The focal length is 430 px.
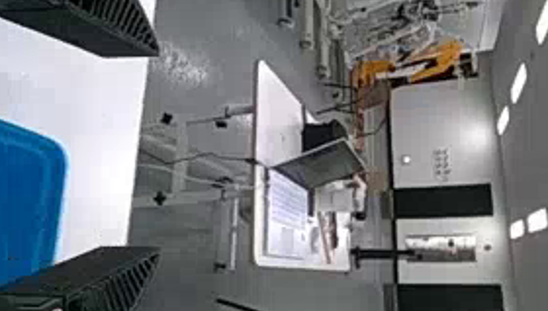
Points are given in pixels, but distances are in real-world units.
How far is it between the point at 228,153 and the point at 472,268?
7377 mm

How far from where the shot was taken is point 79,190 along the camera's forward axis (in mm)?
524

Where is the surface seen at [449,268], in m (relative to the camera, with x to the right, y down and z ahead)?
(3.572, 2.314, 8.429)

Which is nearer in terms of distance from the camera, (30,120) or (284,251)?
(30,120)

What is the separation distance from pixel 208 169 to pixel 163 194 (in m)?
0.94

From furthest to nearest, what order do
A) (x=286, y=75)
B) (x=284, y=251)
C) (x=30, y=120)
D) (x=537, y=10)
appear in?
(x=537, y=10) > (x=286, y=75) > (x=284, y=251) > (x=30, y=120)

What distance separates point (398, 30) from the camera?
4.94 metres

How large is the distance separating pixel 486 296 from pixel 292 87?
676.6 centimetres

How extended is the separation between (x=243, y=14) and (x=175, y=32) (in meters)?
0.90

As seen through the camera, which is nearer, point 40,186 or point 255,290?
point 40,186

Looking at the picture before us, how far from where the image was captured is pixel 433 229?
8607 millimetres

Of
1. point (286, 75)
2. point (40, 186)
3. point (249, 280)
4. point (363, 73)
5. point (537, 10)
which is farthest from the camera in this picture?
point (363, 73)

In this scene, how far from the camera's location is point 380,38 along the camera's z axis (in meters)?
5.27

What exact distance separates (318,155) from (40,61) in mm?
834

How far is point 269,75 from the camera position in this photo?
132.6 centimetres

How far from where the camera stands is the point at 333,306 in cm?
462.0

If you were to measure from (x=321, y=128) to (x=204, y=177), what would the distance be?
886 millimetres

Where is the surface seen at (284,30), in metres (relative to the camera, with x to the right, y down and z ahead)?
(0.101, -1.093, 3.689)

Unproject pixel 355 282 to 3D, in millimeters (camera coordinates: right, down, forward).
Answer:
(1114, 1732, 5740)

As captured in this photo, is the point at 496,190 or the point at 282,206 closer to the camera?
the point at 282,206

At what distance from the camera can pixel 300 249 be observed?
4.684 feet

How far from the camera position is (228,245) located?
2475 mm

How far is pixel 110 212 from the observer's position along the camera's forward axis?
567 millimetres
